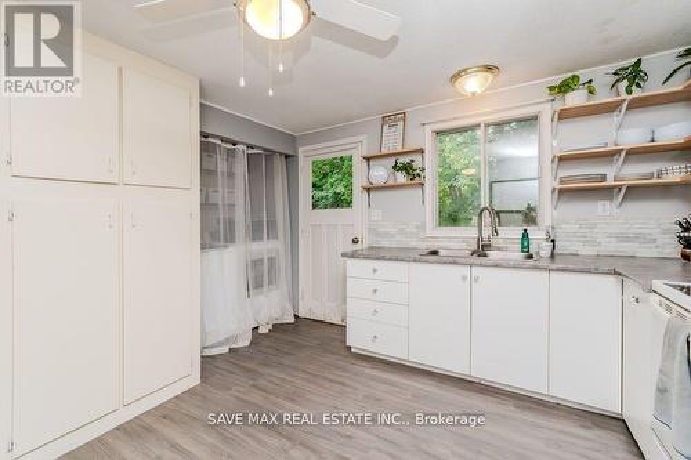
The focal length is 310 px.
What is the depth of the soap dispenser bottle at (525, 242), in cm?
250.8
